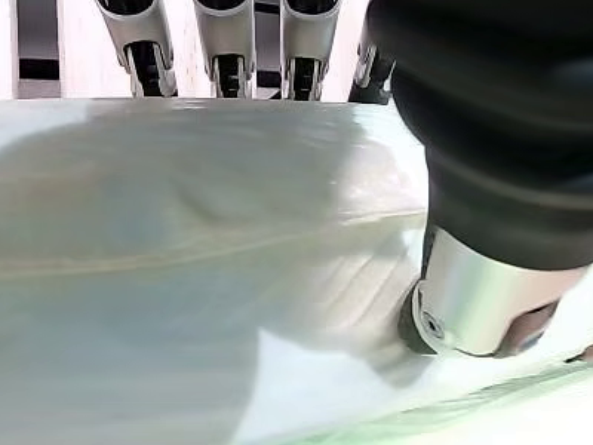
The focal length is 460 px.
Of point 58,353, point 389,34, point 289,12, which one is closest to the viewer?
point 389,34

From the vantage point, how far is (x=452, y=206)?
0.066m

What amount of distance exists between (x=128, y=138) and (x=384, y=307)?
0.218 feet

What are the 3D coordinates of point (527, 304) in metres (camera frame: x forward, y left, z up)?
(0.074, -0.035, -0.013)

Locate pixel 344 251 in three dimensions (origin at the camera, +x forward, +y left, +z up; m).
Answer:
(0.099, -0.010, -0.006)

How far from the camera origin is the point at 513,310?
0.249ft

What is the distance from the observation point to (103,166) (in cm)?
9.0

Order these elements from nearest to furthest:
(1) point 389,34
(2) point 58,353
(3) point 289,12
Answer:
(1) point 389,34 < (2) point 58,353 < (3) point 289,12

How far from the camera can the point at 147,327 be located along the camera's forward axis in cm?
8.7

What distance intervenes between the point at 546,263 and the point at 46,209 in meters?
0.083

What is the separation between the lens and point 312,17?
124 millimetres

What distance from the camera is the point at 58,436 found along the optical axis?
82 mm

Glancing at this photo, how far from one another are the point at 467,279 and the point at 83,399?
0.070 metres

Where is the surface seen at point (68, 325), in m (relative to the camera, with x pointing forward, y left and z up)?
(0.082, 0.041, -0.019)

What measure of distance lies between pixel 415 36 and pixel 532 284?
0.040 m

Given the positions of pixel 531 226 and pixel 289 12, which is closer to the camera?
pixel 531 226

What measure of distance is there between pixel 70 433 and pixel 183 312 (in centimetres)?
2.9

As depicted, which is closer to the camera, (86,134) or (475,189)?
(475,189)

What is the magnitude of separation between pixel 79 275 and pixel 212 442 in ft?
0.141

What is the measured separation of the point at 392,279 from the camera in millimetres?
104

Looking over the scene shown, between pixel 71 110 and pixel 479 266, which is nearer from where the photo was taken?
pixel 479 266

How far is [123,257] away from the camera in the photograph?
8.5 cm

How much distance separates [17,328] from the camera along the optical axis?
7.9cm
